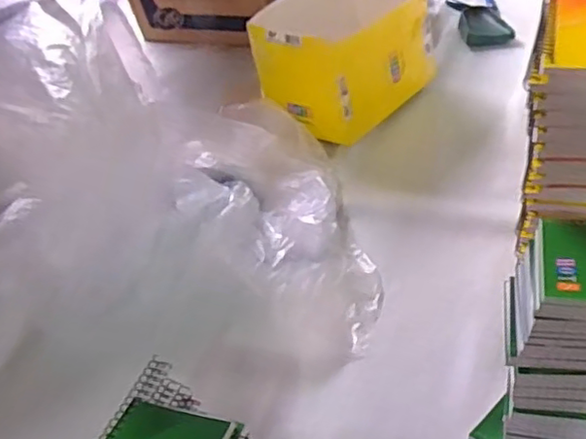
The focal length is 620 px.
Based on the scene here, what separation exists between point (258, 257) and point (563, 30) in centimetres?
33.0

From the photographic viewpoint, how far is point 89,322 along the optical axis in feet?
2.015

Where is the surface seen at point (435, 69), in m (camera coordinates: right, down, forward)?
(0.216, -0.224, 0.921)

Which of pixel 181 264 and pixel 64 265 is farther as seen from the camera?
pixel 181 264

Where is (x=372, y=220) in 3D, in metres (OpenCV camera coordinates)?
(0.095, 0.002, 0.723)

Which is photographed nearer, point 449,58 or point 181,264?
point 181,264

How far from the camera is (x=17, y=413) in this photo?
0.646 m

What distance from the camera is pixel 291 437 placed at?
513 millimetres

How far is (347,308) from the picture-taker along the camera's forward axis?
0.606m

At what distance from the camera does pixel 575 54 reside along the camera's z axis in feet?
1.198

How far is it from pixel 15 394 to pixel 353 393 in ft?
1.087

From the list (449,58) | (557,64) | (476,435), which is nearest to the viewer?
(557,64)

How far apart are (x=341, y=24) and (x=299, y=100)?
16.0 centimetres

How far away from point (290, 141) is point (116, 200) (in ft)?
0.850

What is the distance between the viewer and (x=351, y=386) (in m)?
0.542

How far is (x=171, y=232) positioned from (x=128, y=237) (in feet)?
0.141

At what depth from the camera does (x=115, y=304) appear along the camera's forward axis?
61.8 cm

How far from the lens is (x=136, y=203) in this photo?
590mm

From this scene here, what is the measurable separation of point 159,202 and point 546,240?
1.187 ft

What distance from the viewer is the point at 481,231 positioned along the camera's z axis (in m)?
0.685

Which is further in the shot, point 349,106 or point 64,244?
point 349,106

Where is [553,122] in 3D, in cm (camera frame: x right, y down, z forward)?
(16.8, -6.3, 38.0)

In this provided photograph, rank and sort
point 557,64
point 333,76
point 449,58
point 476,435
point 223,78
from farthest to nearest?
point 223,78
point 449,58
point 333,76
point 476,435
point 557,64
